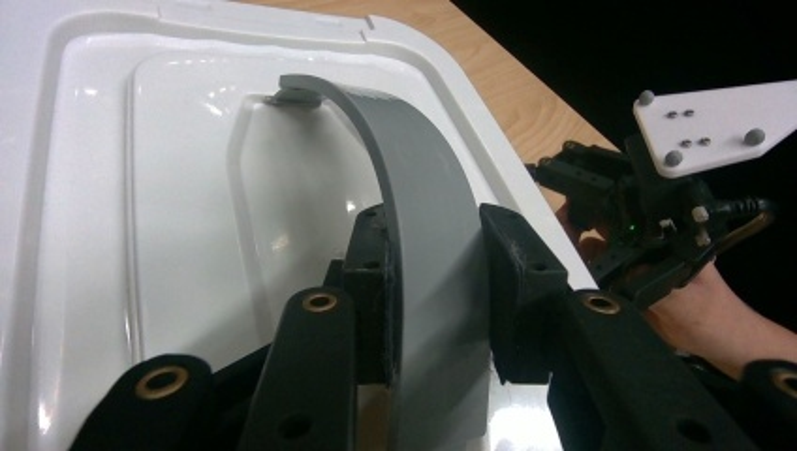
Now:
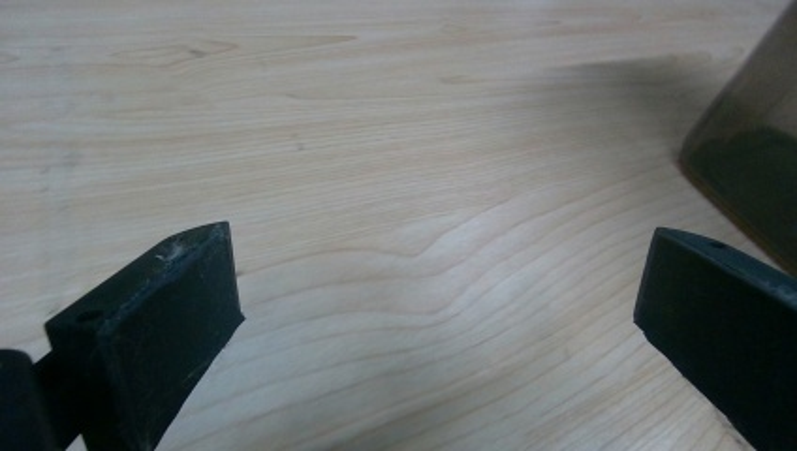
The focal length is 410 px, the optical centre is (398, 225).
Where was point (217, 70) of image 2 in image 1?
out of view
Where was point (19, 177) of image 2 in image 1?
out of view
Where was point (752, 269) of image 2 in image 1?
on the gripper
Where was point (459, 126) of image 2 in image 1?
out of view
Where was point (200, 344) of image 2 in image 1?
on the gripper
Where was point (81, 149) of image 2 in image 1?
out of view
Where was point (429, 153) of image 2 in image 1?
out of view
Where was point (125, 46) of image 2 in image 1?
out of view
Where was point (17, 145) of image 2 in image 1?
out of view
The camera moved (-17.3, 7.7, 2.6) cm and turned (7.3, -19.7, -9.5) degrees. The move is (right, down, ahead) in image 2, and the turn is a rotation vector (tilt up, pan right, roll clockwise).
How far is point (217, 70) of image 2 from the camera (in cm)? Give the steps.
Same point in image 1: out of view, so can't triangulate
Depth by eye ~ 21.5 cm
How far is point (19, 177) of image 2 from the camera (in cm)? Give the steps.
Same point in image 1: out of view, so can't triangulate
Depth by eye ~ 15.5 cm
